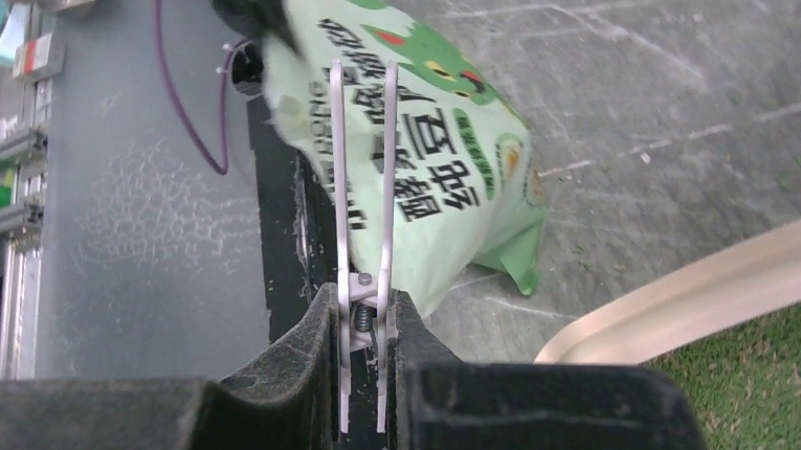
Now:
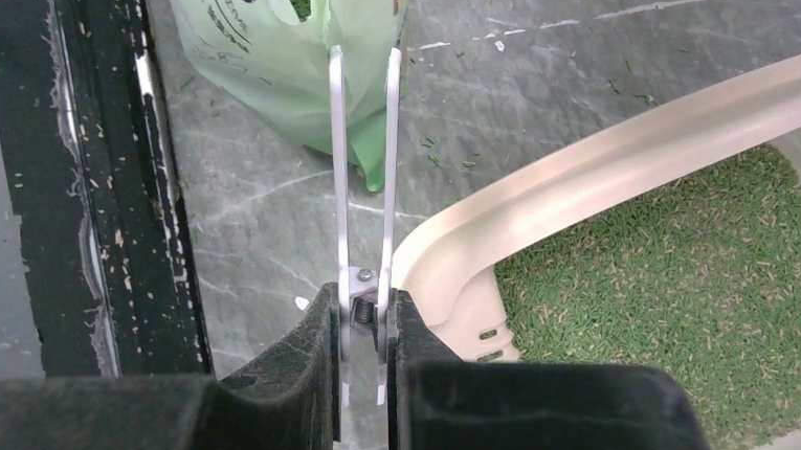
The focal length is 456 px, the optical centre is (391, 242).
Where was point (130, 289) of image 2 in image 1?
hidden
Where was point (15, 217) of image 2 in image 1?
[267, 311]
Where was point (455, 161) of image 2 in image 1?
[606, 266]
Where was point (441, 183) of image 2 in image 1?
[592, 286]
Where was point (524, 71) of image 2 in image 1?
[673, 179]
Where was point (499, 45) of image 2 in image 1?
[645, 157]
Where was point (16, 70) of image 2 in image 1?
[274, 210]
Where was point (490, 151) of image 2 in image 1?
[641, 255]
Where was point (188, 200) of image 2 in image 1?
hidden
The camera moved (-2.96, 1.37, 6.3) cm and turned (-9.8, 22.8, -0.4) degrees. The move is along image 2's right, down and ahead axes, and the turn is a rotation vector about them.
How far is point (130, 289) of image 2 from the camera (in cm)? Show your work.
Same point in image 1: hidden, so can't triangulate
Estimated depth ≈ 33.2 cm
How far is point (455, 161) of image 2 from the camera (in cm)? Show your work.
Same point in image 1: (606, 266)
Lens distortion: small
Without the rotation = (606, 266) rotated by (9.8, -22.8, 0.4) degrees = (411, 189)
Disparity in x = 411 - 455 = -44 px
Pixels from centre = 411 - 391 = 20 px
Depth = (focal length · move right - pixels from centre · move ahead) / disparity = (456 · (-2.96) - 20 · 6.3) / (-44) = (-1349.76 - 126) / (-44) = -1475.76 / (-44) = 33.5 cm
